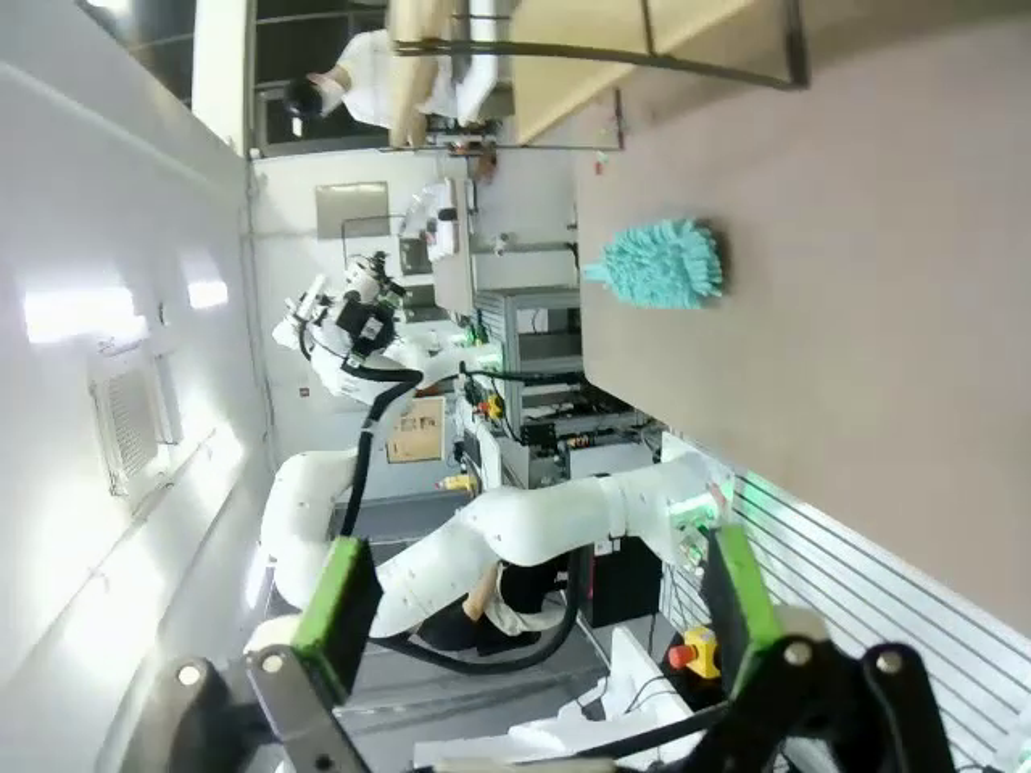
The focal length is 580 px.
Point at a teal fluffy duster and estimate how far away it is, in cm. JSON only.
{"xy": [664, 264], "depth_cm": 64.9}
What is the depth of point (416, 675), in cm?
378.9
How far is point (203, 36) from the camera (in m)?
4.69
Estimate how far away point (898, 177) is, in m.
0.36
